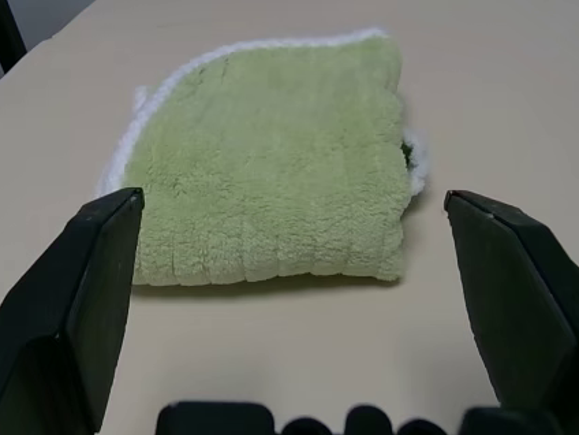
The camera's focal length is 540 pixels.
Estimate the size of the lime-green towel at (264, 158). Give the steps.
Actual size ≈ 13.2 cm
Edges: (110, 162), (424, 155)
Apparent size = √((424 - 110)² + (162 - 155)²) = 314 px
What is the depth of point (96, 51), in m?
0.50
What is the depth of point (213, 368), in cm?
18.4
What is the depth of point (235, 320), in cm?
20.0
